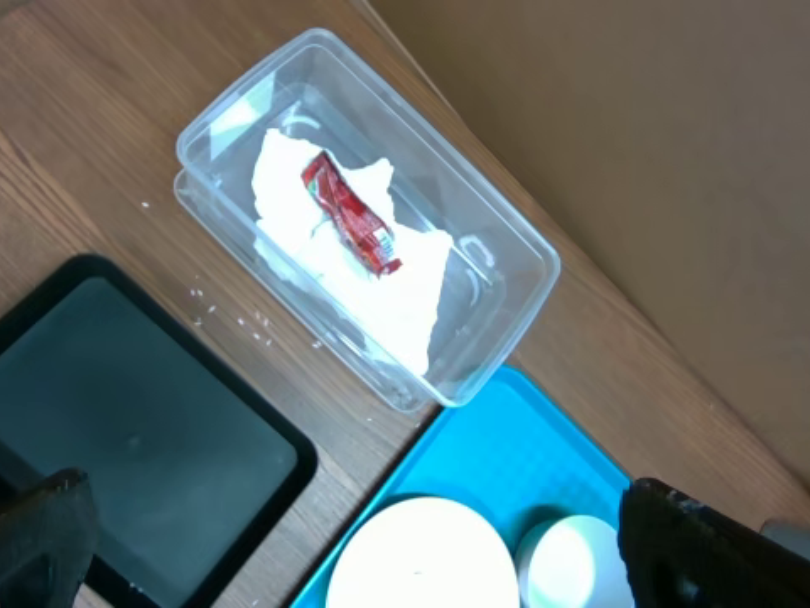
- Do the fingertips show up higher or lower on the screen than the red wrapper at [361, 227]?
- Lower
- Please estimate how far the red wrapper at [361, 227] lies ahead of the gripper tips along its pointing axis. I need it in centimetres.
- Around 43.8 cm
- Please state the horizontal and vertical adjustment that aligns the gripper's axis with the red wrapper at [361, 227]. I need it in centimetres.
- Left 0.1 cm; down 9.4 cm
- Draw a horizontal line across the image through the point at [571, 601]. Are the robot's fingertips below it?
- No
